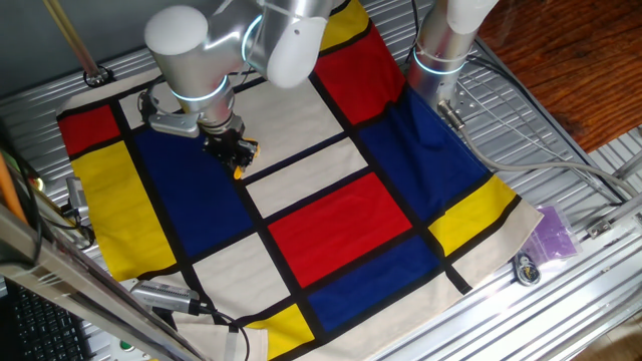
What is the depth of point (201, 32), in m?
0.680
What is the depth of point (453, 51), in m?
1.017
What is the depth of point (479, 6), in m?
0.906
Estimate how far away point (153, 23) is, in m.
0.651
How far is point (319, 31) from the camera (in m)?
0.705
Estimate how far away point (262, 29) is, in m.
0.702
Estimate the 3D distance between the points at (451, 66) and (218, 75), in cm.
56.2
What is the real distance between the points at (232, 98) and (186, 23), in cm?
20.8
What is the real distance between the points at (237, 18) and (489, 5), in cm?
51.4
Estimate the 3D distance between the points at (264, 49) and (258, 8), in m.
0.075
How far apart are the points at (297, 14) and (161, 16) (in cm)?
19.3
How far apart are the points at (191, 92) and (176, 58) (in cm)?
8.1
